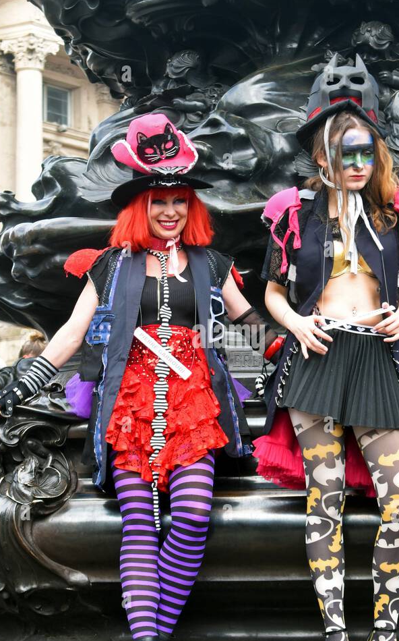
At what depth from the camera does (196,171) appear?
16.6ft

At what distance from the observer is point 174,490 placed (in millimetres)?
4068

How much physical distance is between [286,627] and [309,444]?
673mm

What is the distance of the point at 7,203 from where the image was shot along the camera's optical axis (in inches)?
215

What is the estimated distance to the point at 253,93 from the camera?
17.1ft

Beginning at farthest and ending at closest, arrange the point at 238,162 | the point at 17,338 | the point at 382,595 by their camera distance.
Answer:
1. the point at 17,338
2. the point at 238,162
3. the point at 382,595

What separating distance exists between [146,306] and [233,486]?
0.65 meters

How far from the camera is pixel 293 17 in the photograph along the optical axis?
17.5ft

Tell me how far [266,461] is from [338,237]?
73 cm

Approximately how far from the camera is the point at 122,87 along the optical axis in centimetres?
611

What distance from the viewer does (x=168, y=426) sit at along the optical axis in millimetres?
4111

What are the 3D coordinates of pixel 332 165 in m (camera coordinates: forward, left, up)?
(4.07, -0.41, 0.47)

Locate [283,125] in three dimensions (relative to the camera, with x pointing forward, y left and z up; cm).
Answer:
(515, -33, 75)

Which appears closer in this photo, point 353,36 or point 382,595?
point 382,595

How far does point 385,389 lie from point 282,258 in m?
0.54

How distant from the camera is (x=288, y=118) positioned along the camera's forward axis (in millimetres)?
5159

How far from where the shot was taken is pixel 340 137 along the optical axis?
4.08 m

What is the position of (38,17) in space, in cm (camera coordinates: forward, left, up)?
(3403, 408, 770)

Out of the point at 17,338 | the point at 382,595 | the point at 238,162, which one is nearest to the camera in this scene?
the point at 382,595

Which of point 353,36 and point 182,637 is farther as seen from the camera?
point 353,36

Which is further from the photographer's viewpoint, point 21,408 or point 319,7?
point 319,7

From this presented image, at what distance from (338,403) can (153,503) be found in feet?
2.21

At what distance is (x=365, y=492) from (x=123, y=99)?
10.4 feet
